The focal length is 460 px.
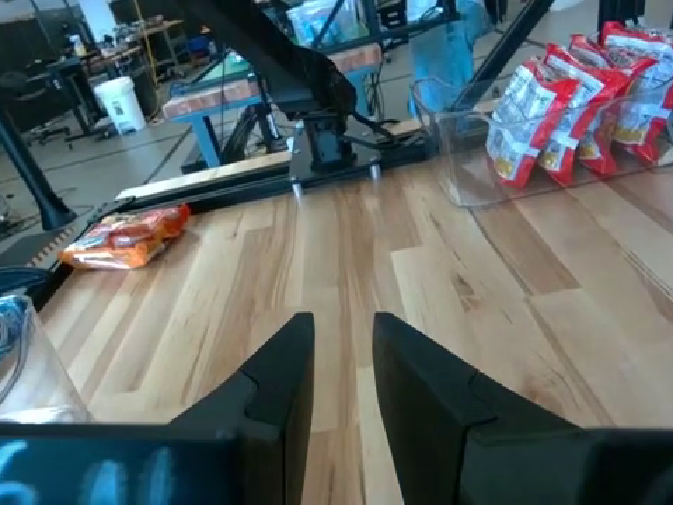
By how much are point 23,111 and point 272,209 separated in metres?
5.721

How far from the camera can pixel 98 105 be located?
521.2 cm

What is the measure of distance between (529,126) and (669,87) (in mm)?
128

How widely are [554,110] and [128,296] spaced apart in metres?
0.476

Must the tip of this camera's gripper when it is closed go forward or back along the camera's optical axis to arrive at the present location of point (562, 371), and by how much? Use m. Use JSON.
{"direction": "forward", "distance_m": 0.182}

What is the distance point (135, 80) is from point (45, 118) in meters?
1.139

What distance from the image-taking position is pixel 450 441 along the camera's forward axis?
0.212 feet

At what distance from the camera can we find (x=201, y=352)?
0.383 metres

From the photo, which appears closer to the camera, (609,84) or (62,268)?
(609,84)

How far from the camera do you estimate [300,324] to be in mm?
98

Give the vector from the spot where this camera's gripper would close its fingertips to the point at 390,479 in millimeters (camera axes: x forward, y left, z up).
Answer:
(145, -27, -107)

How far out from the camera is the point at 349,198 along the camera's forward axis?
0.574m

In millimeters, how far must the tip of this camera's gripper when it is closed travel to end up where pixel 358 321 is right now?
266

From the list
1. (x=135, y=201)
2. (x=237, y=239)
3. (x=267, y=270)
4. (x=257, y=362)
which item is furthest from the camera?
(x=135, y=201)

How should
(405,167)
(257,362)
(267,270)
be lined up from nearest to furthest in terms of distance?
(257,362), (267,270), (405,167)

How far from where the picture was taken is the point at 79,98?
4.983m

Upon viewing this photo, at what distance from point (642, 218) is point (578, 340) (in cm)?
16.4

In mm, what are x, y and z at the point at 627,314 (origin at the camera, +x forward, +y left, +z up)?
(318, -196, -42)

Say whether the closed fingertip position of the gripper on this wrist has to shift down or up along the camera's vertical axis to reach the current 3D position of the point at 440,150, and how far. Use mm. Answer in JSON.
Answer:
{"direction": "up", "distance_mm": 124}

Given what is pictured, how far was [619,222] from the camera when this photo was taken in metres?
0.408

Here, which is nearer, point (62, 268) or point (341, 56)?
point (62, 268)

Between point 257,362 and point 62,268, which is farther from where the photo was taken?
point 62,268

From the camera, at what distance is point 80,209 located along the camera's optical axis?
3.402 metres

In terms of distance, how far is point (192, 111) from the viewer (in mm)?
1604

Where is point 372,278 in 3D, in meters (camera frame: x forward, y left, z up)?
(0.421, -0.032, -0.024)

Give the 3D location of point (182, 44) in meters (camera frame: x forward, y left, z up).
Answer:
(5.217, 1.809, 2.445)

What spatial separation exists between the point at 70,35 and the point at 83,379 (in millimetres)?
5553
